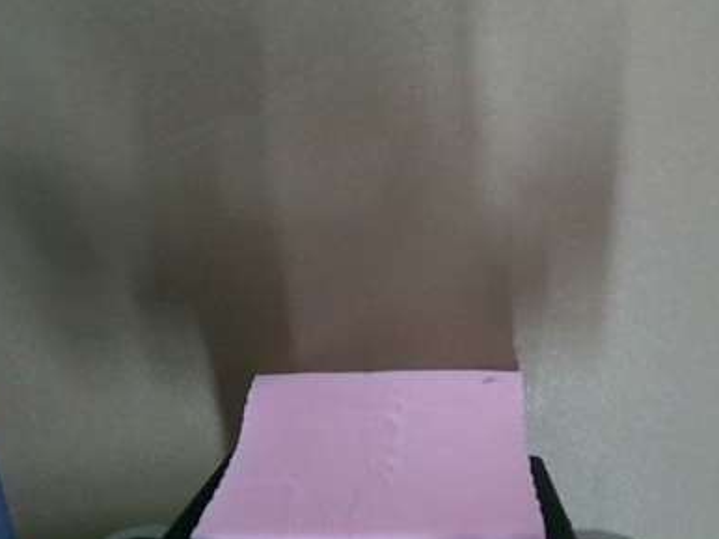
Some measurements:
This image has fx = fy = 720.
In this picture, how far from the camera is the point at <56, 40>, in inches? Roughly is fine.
6 inches
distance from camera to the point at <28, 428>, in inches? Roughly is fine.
7 inches
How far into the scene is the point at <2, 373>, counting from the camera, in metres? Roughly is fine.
0.18 metres
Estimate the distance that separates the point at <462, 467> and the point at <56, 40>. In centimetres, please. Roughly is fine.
12 centimetres
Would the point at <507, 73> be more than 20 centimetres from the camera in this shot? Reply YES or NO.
NO
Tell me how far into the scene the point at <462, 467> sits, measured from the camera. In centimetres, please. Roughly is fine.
14 centimetres
